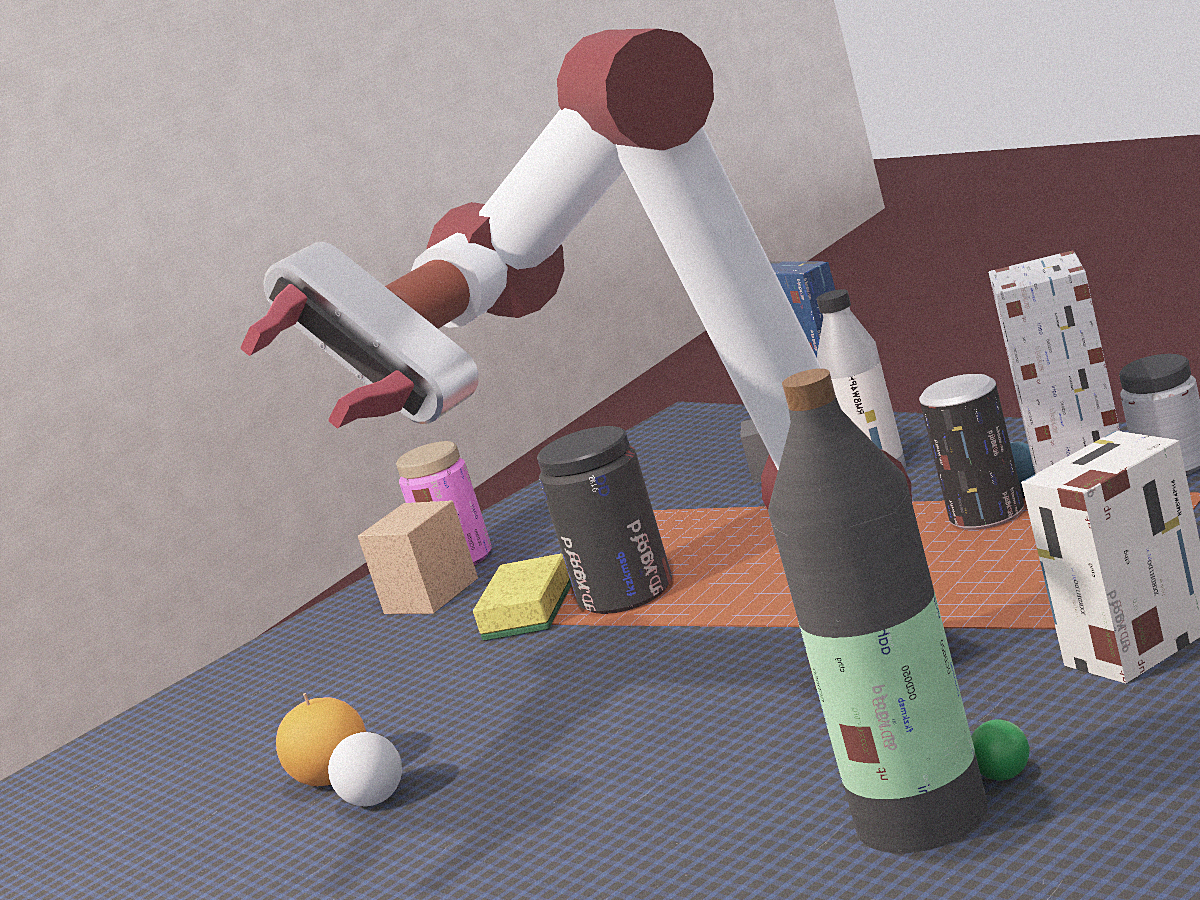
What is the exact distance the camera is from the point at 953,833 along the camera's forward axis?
1307 mm

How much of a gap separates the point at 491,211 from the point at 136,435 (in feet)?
10.059

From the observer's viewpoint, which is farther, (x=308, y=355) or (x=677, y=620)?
(x=308, y=355)

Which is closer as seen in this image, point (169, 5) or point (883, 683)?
point (883, 683)

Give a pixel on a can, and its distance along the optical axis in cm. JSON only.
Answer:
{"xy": [972, 451], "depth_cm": 174.3}

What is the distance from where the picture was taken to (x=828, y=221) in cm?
662.6

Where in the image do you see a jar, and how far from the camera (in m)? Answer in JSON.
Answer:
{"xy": [604, 520], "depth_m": 1.791}

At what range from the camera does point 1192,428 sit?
174.5cm

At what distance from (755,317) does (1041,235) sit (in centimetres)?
476.2

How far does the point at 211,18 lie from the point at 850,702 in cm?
367.1

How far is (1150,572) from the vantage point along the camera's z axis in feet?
4.722

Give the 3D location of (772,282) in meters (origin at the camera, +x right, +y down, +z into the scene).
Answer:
(0.121, -0.118, 1.443)

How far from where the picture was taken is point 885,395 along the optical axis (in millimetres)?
1941

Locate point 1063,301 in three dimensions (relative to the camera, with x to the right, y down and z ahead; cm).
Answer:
(37.9, -12.1, 167.9)

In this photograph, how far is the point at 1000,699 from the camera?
147.1 cm

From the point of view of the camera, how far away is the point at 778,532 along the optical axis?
4.171ft

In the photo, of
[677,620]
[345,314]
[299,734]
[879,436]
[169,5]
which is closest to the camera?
[345,314]

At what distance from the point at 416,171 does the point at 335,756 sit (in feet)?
12.062

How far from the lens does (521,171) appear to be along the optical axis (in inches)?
57.66
